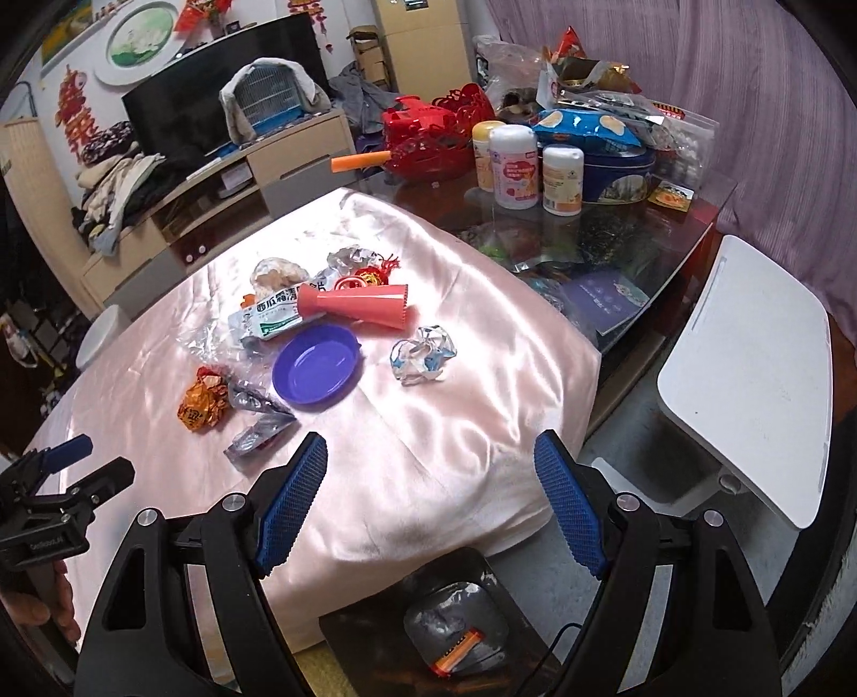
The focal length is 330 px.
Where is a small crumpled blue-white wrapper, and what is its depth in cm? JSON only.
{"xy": [423, 351], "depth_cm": 24.4}
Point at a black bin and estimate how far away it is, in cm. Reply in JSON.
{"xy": [445, 628], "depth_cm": 23.3}
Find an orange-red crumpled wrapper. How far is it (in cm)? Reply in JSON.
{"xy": [202, 405], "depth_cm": 22.4}
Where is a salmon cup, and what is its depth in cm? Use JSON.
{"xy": [356, 306], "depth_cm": 25.4}
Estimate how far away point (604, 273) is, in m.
0.29
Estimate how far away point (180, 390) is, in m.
0.28
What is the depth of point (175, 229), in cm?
109.3
